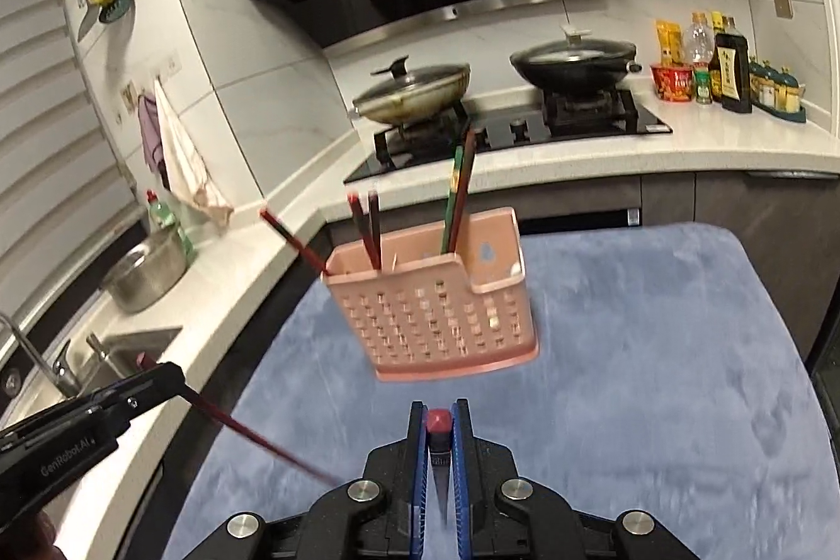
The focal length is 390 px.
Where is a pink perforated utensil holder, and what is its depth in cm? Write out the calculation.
Position in the image: (436, 314)
Edges: (346, 319), (525, 283)
Size in the image = √((525 - 346)² + (319 - 283)²) = 183 px
True size ≈ 17.8 cm
Distance = focal length · true size / size in the image = 390 · 17.8 / 183 = 37.9 cm
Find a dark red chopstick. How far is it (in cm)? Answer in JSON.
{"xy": [268, 217], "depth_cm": 28.4}
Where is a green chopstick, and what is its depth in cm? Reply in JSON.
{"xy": [457, 163], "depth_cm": 33.2}
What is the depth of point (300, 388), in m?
0.47
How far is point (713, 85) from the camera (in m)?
0.73
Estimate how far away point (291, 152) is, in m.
0.93
